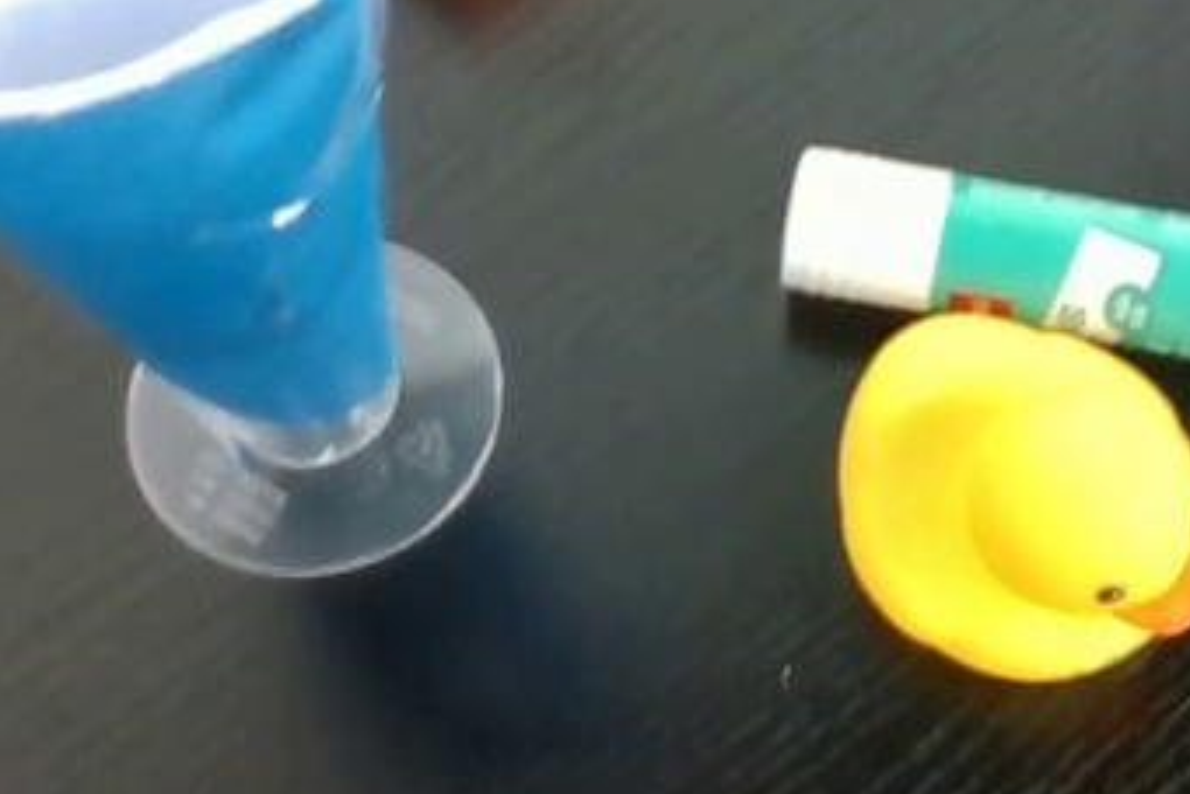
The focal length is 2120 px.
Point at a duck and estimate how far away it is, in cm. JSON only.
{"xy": [1023, 484], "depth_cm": 25.8}
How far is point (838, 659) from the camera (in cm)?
28.7
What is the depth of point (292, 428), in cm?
27.8
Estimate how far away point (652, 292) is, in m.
0.31
